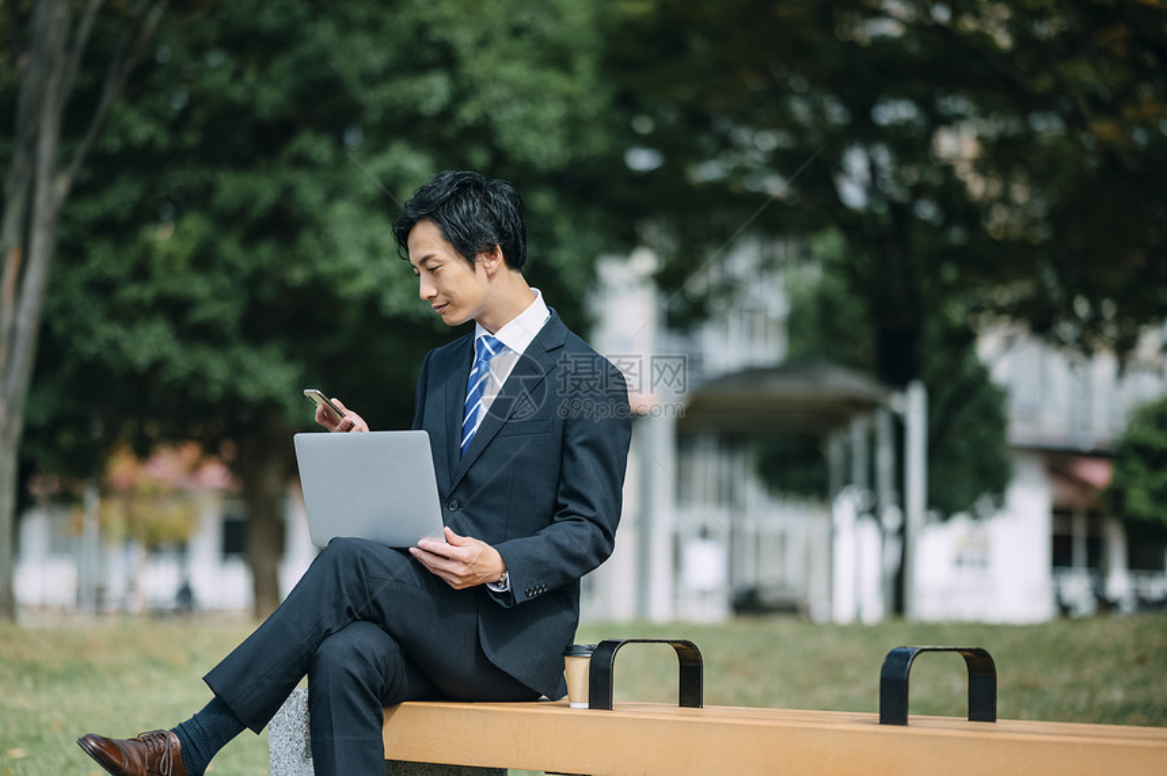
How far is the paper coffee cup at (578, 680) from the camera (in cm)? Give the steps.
Opposite edges: (579, 644), (571, 708)
Real size ≈ 15.7 cm
Size in the image = √((579 − 571)² + (708 − 644)²) = 64 px
Focal length ≈ 2650 px
Distance from the camera = focal length × real size ÷ size in the image = 2650 × 15.7 ÷ 64 = 650.1 cm
